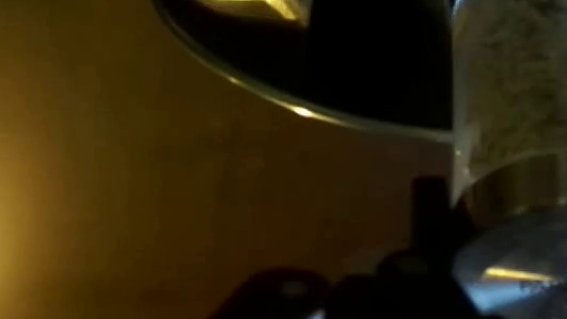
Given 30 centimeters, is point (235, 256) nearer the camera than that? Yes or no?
no

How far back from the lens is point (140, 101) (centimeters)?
57.8 centimeters

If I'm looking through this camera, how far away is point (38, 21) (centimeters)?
53.8 centimeters

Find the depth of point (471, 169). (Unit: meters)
0.151 meters

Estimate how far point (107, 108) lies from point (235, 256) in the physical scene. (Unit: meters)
0.178 meters

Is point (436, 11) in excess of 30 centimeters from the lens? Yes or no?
no

